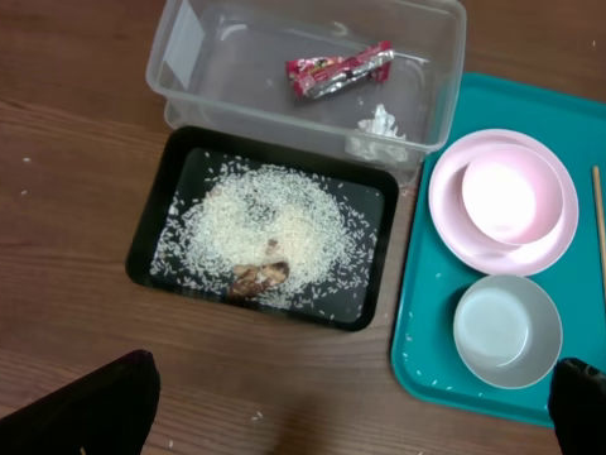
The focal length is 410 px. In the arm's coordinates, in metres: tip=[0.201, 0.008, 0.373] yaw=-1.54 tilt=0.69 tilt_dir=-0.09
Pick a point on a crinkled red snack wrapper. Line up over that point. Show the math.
Crinkled red snack wrapper: at (327, 75)
Spot straight below the gripper: (320, 333)
Gap right in the image ≈ -0.003 m
Gap up in the image ≈ 0.296 m
Image right, in the arm's axes = (cos(yaw), sin(yaw)) = (cos(-1.54), sin(-1.54)) = (0.031, -1.000)
Image up, in the arm's axes = (-sin(yaw), cos(yaw)) = (1.000, 0.031)
Move = gap right * image right + gap up * image up = -0.003 * (0.031, -1.000) + 0.296 * (1.000, 0.031) = (0.296, 0.012) m
New position = tip + move = (0.201, 0.008) + (0.296, 0.012) = (0.497, 0.020) m
Length of the move = sqrt(0.296^2 + 0.012^2) = 0.296 m
Lined up before moving (within 0.02 m)? 0.296 >= 0.02, so no
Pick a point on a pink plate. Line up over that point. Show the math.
Pink plate: at (496, 258)
Spot straight below the gripper: (320, 333)
Gap right in the image ≈ 0.206 m
Gap up in the image ≈ 0.089 m
Image right, in the arm's axes = (cos(yaw), sin(yaw)) = (cos(-1.54), sin(-1.54)) = (0.031, -1.000)
Image up, in the arm's axes = (-sin(yaw), cos(yaw)) = (1.000, 0.031)
Move = gap right * image right + gap up * image up = 0.206 * (0.031, -1.000) + 0.089 * (1.000, 0.031) = (0.095, -0.203) m
New position = tip + move = (0.201, 0.008) + (0.095, -0.203) = (0.296, -0.195) m
Length of the move = sqrt(0.095^2 + (-0.203)^2) = 0.224 m
Lined up before moving (within 0.02 m)? 0.224 >= 0.02, so no
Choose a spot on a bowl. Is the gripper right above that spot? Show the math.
Bowl: at (508, 324)
Spot straight below the gripper: (320, 333)
Gap right in the image ≈ 0.217 m
Gap up in the image ≈ 0.012 m
Image right, in the arm's axes = (cos(yaw), sin(yaw)) = (cos(-1.54), sin(-1.54)) = (0.031, -1.000)
Image up, in the arm's axes = (-sin(yaw), cos(yaw)) = (1.000, 0.031)
Move = gap right * image right + gap up * image up = 0.217 * (0.031, -1.000) + 0.012 * (1.000, 0.031) = (0.019, -0.217) m
New position = tip + move = (0.201, 0.008) + (0.019, -0.217) = (0.220, -0.209) m
Length of the move = sqrt(0.019^2 + (-0.217)^2) = 0.218 m
Lined up (within 0.02 m)? 0.218 >= 0.02, so no
